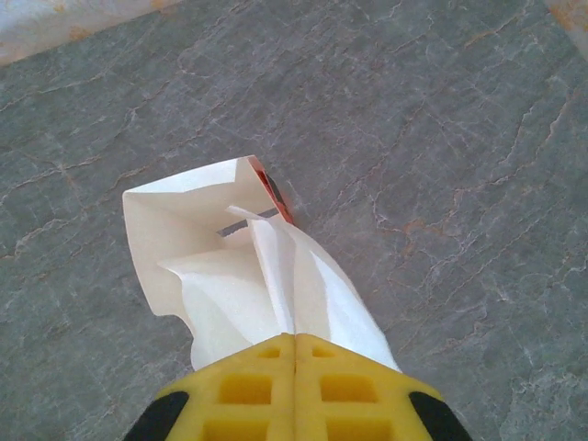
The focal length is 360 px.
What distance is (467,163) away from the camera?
0.913 ft

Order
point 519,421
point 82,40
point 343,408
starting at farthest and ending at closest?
point 82,40 → point 519,421 → point 343,408

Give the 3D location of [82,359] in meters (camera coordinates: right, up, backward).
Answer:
(-0.147, -0.097, -0.242)

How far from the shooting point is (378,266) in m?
0.259

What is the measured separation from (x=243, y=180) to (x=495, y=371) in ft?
0.721

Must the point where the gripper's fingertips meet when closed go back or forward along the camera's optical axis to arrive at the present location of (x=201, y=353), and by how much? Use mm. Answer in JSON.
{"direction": "forward", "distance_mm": 54}

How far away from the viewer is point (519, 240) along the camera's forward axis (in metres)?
0.264

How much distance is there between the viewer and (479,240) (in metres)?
0.264

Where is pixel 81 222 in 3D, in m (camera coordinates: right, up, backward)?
(-0.160, -0.004, -0.264)

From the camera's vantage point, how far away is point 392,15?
1.017 feet

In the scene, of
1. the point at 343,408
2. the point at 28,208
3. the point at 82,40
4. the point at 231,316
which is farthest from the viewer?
the point at 82,40

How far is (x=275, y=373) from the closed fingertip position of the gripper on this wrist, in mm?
24

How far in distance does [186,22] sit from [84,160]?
0.144 meters

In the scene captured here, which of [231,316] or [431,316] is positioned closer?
[231,316]

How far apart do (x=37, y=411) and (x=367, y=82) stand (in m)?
0.336

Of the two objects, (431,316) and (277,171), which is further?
(277,171)

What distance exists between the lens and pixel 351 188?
0.272m

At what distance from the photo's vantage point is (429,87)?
0.293 m

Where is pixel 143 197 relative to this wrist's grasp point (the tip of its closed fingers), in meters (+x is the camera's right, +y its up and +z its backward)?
(-0.063, 0.043, -0.052)

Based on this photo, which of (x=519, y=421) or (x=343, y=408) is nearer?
(x=343, y=408)

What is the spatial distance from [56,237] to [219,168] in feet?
0.630

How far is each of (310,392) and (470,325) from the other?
226mm

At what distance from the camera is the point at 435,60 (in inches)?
11.80

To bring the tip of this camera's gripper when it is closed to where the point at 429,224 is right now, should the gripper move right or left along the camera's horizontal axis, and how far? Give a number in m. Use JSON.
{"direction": "right", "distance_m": 0.098}

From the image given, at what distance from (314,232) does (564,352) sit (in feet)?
0.629

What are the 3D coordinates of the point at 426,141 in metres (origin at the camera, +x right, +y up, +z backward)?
(0.102, 0.060, -0.282)

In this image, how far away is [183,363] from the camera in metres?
0.242
